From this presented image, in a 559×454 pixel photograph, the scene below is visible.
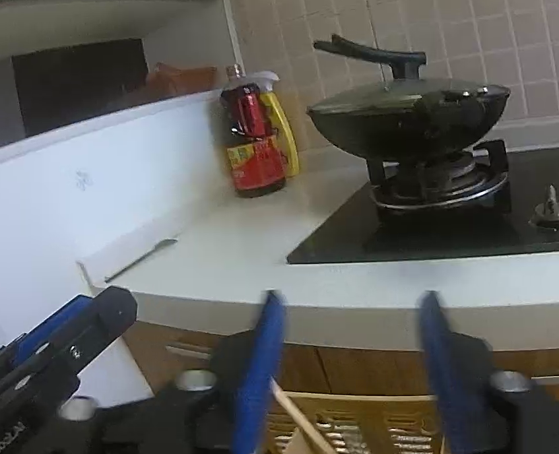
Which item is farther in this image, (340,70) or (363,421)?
(340,70)

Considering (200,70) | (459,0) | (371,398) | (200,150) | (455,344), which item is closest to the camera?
(455,344)

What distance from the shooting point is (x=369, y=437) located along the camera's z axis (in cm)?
21.5

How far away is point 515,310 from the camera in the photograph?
0.286 m

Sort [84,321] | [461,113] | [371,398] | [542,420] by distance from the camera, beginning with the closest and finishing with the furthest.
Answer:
1. [542,420]
2. [84,321]
3. [371,398]
4. [461,113]

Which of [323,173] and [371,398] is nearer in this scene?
[371,398]

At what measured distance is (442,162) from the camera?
0.564 metres

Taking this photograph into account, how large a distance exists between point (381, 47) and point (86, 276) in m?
0.746

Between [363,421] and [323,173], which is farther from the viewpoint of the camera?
[323,173]

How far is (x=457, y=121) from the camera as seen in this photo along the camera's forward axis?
17.69 inches

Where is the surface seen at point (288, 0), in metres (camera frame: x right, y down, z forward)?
(0.004, -0.542, 0.875)

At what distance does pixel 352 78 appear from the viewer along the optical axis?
0.875 m

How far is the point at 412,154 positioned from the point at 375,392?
1.008 feet

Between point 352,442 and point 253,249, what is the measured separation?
387 millimetres

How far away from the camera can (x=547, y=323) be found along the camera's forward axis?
0.900 feet

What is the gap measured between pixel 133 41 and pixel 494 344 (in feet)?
4.008

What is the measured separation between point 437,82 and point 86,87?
916 millimetres

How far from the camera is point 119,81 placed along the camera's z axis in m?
1.079

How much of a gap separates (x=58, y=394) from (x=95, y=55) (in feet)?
3.657

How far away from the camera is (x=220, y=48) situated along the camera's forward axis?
3.233 feet

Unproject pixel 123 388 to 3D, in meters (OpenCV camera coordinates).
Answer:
(-0.291, 0.288, 0.656)

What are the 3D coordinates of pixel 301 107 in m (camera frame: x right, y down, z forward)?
(0.050, -0.292, 0.969)

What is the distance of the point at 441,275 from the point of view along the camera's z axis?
366 millimetres
